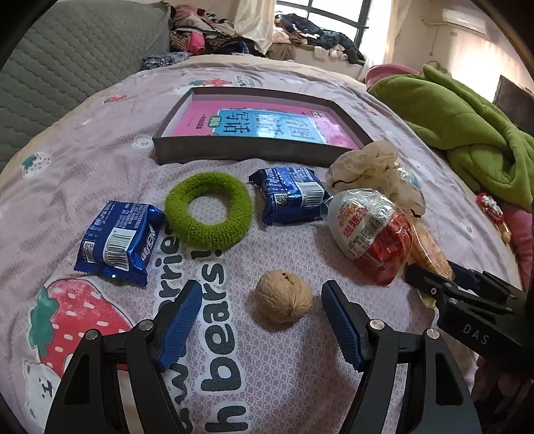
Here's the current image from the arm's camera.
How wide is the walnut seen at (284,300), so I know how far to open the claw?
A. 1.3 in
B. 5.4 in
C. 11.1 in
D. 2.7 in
A
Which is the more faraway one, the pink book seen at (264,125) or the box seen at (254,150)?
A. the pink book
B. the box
A
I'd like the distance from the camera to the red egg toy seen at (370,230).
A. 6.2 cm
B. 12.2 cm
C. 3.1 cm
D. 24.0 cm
B
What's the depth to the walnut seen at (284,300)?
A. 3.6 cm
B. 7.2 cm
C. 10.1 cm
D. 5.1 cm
C
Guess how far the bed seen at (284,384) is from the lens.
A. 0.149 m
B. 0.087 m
B
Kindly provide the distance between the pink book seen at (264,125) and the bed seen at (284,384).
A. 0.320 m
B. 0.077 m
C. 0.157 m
A
